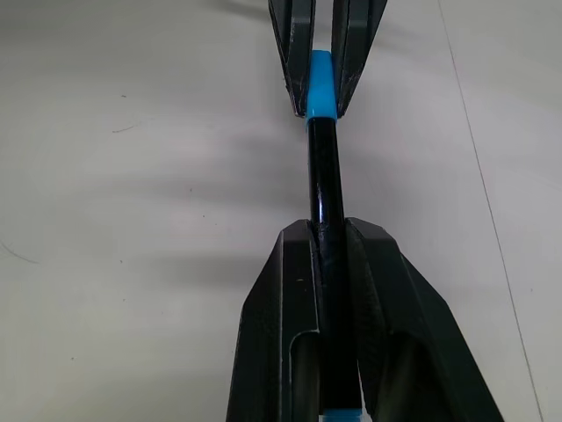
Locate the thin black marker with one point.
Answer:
(327,188)

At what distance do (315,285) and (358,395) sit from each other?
26 mm

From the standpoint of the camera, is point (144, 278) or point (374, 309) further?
point (144, 278)

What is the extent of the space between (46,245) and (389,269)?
14.3 cm

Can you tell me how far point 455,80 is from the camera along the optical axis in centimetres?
31.0

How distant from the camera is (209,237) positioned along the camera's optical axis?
0.17 meters

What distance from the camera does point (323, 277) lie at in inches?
3.26

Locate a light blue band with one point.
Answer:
[343,413]

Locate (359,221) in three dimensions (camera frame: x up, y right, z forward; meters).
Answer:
(-0.003, 0.021, 0.088)

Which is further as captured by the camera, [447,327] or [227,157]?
[227,157]

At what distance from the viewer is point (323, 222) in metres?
0.09

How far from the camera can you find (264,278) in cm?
7.2

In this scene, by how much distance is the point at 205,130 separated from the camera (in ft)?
0.63

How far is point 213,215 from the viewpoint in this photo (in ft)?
0.58

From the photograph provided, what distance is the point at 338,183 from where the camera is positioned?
100mm

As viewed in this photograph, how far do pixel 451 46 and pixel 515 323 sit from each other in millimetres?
250

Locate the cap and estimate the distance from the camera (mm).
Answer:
[321,83], 115 mm

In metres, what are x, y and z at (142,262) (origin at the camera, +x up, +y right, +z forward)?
(-0.023, -0.061, 0.157)
